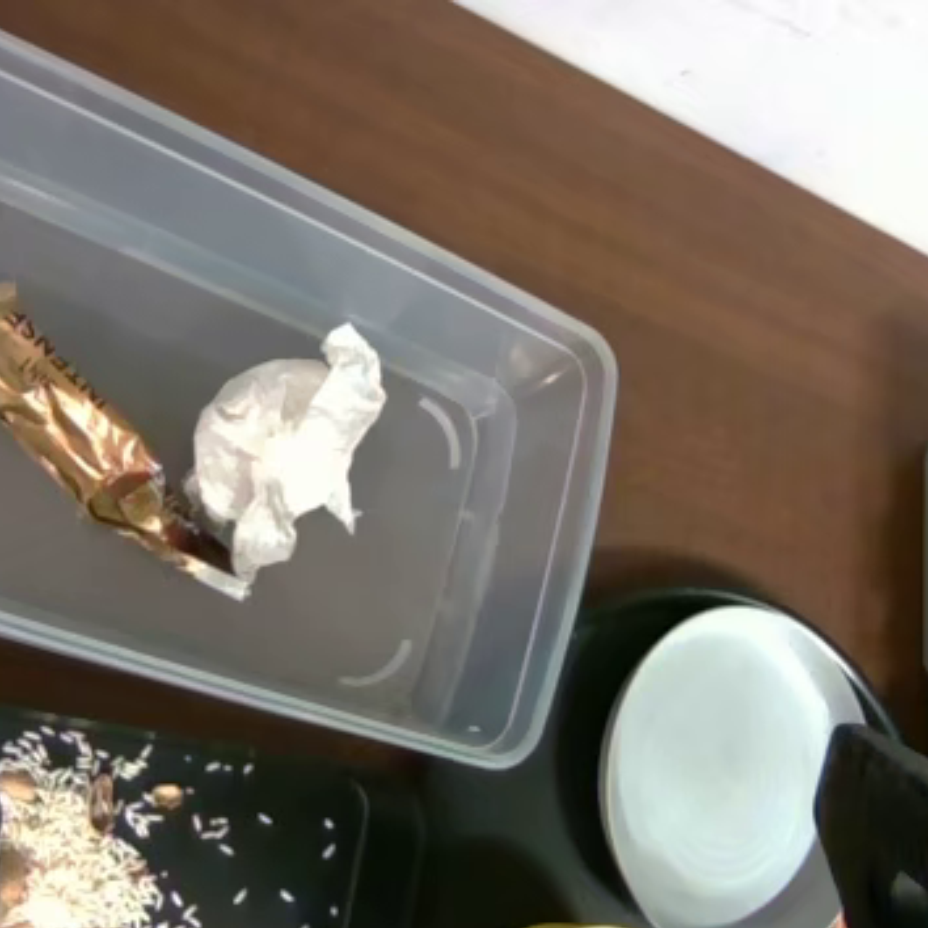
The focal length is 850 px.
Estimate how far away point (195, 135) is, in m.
0.32
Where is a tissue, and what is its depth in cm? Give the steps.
Pixel: (287, 420)
Endpoints: (194, 500), (379, 413)
Span in the image = √((379 − 194)² + (500 − 413)²) = 204 px
Actual span ≈ 8.8 cm
Depth = focal length × actual span / span in the image = 850 × 8.8 / 204 = 36.7 cm
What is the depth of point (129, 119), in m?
0.32
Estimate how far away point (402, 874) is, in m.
0.39
